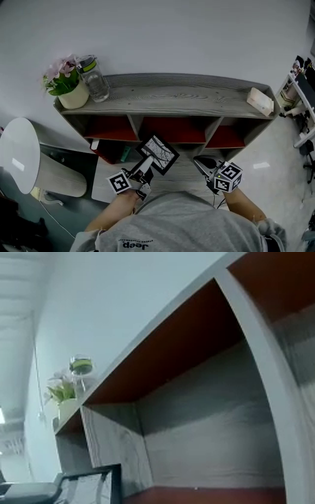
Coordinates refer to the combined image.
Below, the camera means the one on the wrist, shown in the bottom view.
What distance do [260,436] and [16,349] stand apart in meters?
2.763

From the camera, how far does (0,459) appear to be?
116.48 inches

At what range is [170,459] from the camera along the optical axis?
323mm

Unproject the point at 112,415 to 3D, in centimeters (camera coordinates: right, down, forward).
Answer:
(-9.3, 7.6, 36.7)

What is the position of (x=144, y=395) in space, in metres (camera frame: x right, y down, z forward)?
(-0.028, 0.036, 0.389)

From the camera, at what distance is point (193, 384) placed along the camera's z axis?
30.8cm

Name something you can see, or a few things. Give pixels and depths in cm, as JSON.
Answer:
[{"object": "shelf", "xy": [273, 437], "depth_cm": 20.8}]

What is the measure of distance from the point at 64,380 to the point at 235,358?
1.611ft

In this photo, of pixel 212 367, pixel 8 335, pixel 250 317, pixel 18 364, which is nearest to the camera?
pixel 250 317

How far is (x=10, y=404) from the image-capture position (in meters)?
3.091

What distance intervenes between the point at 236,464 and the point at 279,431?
0.167 meters

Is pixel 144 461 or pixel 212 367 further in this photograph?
pixel 144 461

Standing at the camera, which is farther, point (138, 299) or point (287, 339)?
point (138, 299)

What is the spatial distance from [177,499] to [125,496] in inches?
5.01

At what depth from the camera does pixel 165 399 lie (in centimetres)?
35.0

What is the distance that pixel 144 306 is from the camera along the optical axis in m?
0.421

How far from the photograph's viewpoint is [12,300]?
1.534m

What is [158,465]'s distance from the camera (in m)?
0.343
